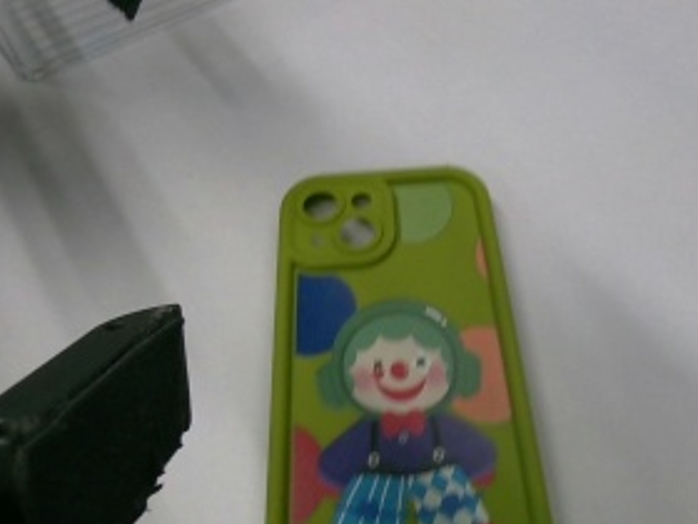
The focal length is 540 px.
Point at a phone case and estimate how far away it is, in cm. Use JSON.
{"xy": [410, 492], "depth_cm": 14.5}
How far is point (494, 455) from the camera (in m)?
0.150
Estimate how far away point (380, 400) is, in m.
0.158
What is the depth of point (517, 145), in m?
0.220
